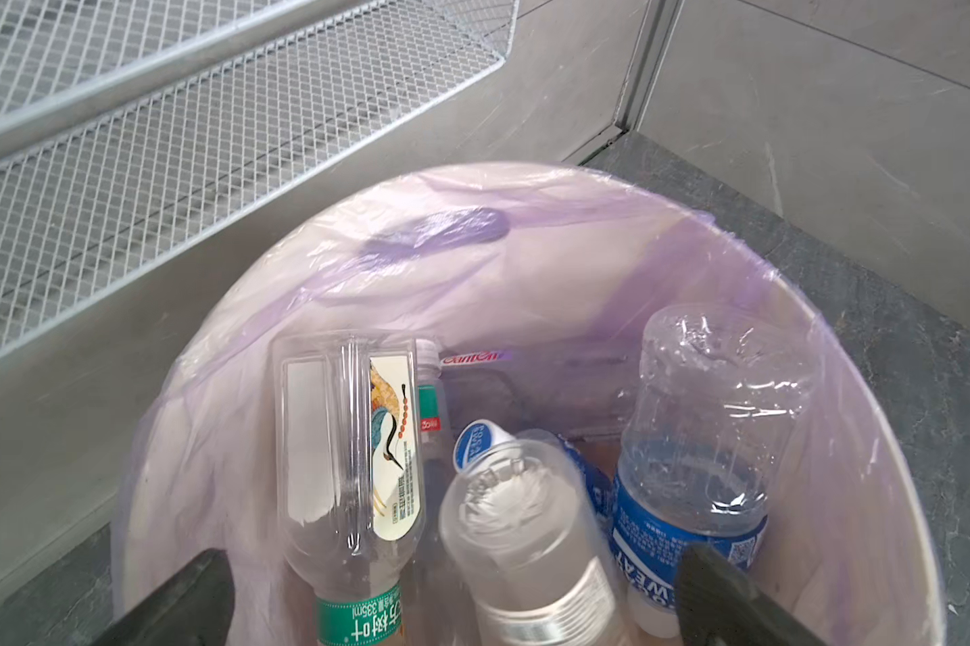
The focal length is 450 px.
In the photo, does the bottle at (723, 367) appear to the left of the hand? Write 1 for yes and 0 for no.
0
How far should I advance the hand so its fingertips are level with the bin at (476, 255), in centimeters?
19 centimeters
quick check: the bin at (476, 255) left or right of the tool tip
right
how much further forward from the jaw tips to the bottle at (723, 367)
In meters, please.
0.10 meters
